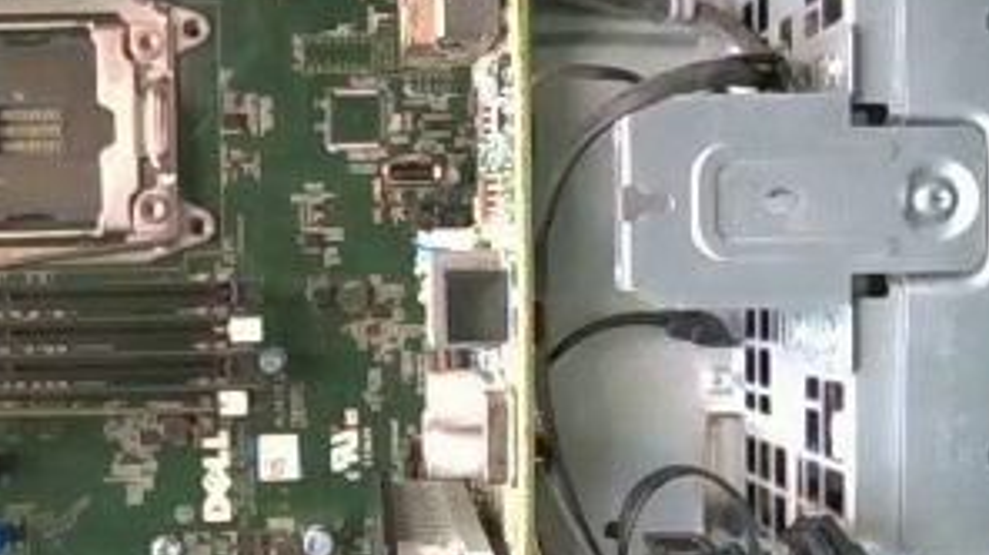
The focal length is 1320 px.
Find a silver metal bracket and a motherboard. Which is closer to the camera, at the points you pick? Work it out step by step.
Silver metal bracket: at (756, 195), depth ≈ 30.0 cm
Motherboard: at (1, 259), depth ≈ 37.2 cm
Compare the depths: 30.0 < 37.2
Closer to the camera: silver metal bracket
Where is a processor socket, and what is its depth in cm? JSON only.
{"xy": [31, 135], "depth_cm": 37.1}
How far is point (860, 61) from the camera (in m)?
0.303
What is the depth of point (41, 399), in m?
0.375
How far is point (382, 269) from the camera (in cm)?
37.9
